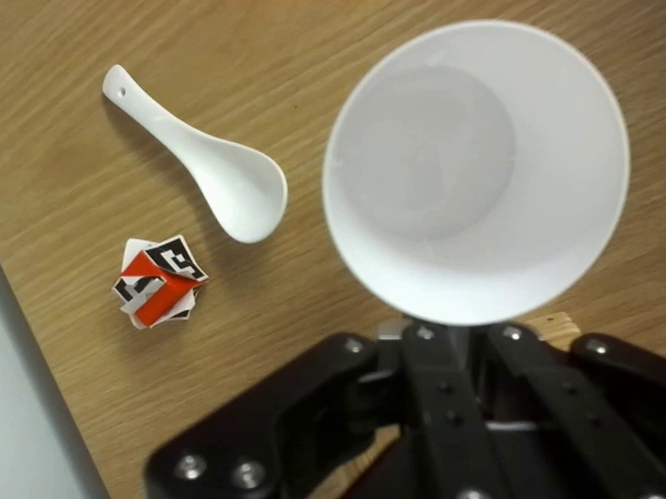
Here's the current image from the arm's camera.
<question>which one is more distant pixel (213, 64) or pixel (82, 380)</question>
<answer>pixel (82, 380)</answer>
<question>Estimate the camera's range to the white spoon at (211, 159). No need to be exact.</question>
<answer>about 256 millimeters</answer>
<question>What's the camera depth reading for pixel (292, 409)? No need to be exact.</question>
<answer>about 97 millimeters</answer>
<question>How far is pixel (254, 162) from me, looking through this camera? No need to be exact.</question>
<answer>about 248 millimeters</answer>
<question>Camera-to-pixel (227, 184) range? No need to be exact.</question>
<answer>about 255 millimeters</answer>
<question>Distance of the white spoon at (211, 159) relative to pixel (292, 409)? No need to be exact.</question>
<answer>about 183 millimeters</answer>
